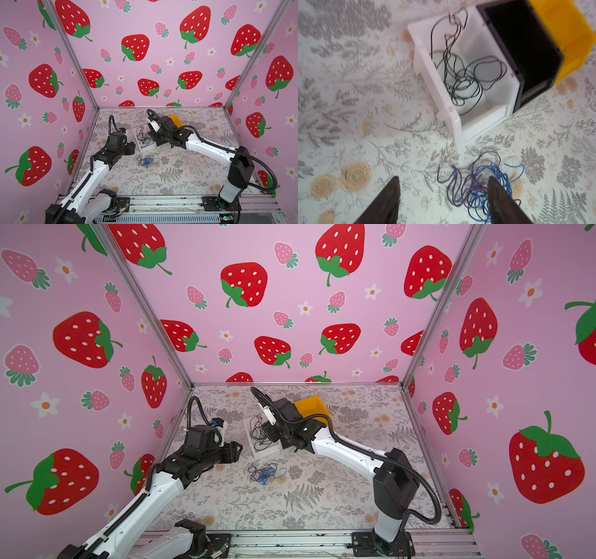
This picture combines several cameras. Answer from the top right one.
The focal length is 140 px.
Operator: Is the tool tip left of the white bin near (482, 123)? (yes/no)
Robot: yes
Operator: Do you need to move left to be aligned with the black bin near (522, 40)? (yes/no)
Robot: no
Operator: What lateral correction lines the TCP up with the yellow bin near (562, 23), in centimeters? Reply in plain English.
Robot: The arm's lateral step to align the jaws with the yellow bin near (562, 23) is 27.8cm to the right.
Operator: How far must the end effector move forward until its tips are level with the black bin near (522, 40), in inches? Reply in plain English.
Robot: The forward distance from the fingertips along the approach axis to the black bin near (522, 40) is 10.3in.
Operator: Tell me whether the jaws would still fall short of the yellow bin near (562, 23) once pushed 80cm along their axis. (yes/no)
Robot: no
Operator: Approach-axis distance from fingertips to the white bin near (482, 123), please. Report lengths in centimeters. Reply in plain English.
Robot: The axial distance from the jaws to the white bin near (482, 123) is 12.8cm.
